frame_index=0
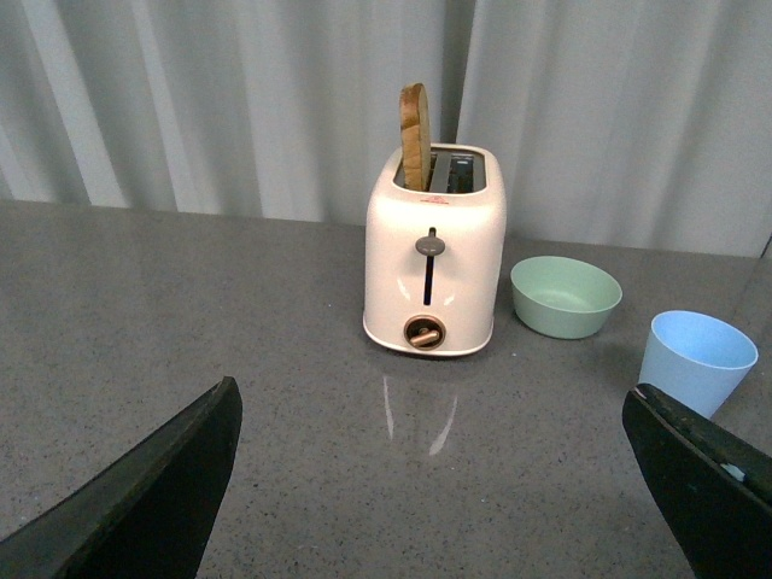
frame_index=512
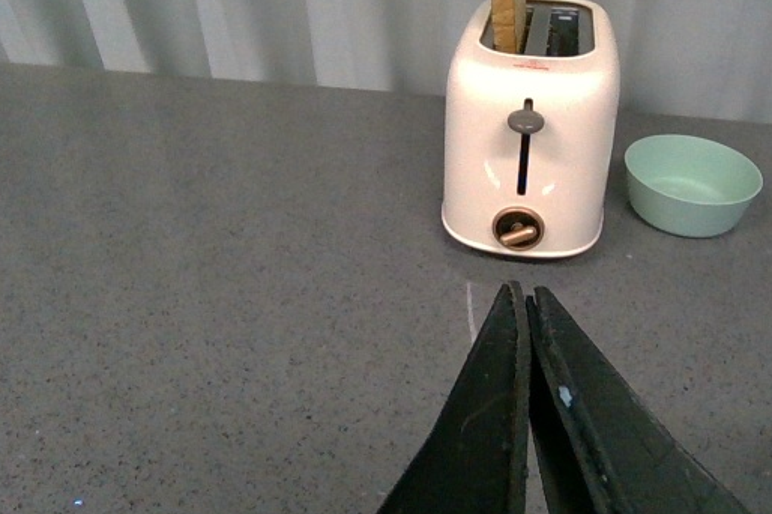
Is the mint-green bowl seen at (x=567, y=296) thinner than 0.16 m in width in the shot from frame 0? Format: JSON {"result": true}
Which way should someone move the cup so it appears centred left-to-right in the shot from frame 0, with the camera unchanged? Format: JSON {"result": "left"}
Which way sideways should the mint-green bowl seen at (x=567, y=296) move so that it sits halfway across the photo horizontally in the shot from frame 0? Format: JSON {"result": "left"}
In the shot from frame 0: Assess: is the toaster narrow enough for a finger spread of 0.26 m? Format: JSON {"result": true}
